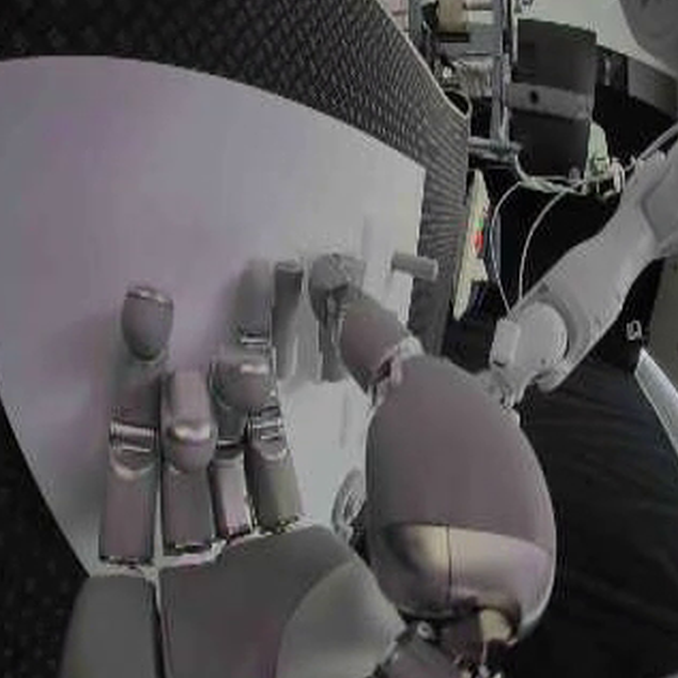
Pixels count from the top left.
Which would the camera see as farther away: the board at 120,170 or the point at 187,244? point at 187,244
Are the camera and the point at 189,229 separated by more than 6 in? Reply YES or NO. NO
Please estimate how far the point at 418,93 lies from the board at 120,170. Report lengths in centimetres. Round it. 31
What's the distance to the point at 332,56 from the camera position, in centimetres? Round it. 15
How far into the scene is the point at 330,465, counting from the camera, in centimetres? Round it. 26
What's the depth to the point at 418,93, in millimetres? 275
